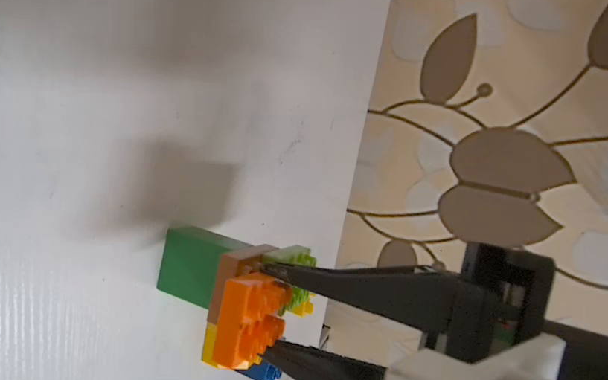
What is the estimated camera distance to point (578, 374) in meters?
0.24

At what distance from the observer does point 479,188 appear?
76.7cm

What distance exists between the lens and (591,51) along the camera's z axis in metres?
0.72

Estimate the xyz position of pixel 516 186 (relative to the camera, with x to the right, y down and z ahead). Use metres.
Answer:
(0.257, -0.003, 0.756)

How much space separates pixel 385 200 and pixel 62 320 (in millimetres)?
650

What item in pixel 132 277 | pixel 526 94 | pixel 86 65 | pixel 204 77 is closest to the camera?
pixel 86 65

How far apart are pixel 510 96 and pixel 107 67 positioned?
652mm

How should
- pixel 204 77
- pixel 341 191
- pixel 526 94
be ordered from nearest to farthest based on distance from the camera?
pixel 204 77
pixel 341 191
pixel 526 94

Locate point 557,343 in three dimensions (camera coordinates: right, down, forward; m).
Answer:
(0.083, 0.051, 0.207)

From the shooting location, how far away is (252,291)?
0.23 metres

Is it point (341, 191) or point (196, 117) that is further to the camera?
point (341, 191)

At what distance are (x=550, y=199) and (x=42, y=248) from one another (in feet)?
2.30

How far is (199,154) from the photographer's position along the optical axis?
0.886 feet

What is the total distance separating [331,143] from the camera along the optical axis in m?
0.55

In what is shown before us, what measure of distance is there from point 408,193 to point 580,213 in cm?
19.2

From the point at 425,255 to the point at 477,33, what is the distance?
0.943ft

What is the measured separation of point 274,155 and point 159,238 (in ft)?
0.52

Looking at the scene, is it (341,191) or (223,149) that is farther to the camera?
(341,191)

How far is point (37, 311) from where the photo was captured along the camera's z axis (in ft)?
0.55

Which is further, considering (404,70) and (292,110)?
(404,70)

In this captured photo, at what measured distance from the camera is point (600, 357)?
245 mm

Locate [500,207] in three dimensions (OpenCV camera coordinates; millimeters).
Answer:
(241, 23, 764)

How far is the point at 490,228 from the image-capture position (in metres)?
0.77
